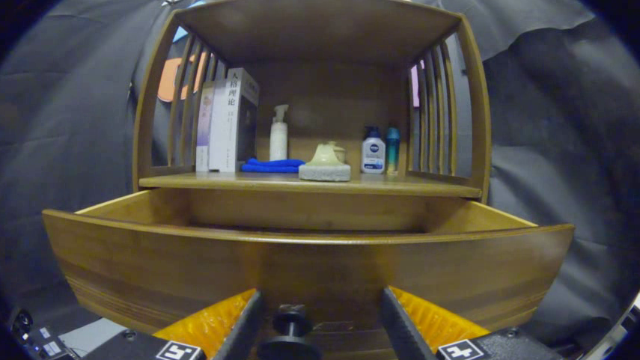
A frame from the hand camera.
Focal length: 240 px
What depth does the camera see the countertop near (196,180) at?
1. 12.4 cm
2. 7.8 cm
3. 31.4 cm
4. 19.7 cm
3
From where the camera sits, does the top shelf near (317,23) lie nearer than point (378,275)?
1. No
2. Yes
1
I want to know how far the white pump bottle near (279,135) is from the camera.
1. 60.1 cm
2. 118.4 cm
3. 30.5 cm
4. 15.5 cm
1
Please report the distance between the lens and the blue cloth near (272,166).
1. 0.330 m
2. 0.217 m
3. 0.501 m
3
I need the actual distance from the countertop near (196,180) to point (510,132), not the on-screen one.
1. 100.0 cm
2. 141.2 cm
1
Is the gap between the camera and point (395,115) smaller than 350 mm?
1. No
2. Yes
1
